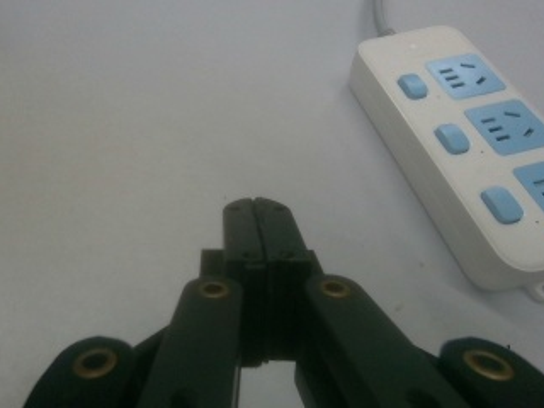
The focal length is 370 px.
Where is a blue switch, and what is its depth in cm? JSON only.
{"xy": [502, 204], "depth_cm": 16.8}
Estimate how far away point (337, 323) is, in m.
0.062
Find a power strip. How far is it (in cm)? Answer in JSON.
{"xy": [490, 165], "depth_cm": 18.2}
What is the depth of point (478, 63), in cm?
22.0
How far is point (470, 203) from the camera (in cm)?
17.3
